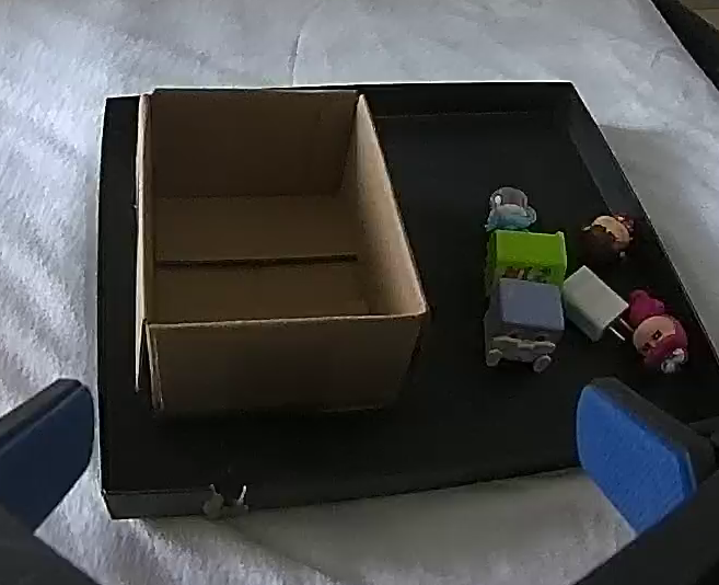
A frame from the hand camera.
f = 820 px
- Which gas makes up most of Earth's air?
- Nitrogen
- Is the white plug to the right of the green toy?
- Yes, the white plug is just to the right of the green toy.
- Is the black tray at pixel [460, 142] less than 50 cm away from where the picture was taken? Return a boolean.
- False
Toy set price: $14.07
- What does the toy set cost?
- The toy set costs $14.07.
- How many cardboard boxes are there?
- One
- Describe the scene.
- A black tray sits on a white cloth, with an open, empty cardboard box on its left side. On the right is a cluster of small toys and figurines with a white two-pin plug among them. Blue gripper pads show at the lower left and right edges.
